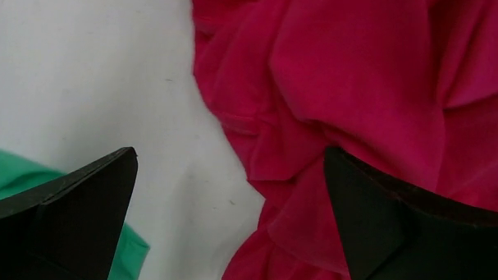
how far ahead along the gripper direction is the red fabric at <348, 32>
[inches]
1.1 in
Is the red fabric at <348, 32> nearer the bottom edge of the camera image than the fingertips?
no
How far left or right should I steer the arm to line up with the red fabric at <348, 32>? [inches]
2.0 in to the right
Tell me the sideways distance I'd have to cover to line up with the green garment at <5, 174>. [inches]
6.5 in to the left
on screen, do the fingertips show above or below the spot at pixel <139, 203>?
above
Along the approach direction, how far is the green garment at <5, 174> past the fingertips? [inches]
1.3 in
